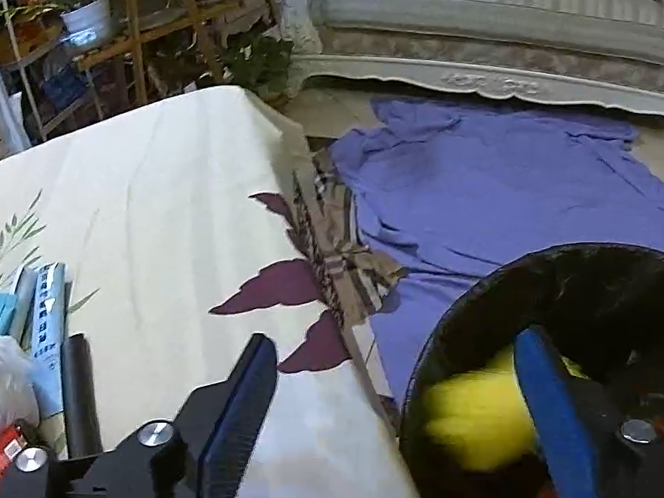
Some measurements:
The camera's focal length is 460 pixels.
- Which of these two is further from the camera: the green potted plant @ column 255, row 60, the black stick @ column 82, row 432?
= green potted plant
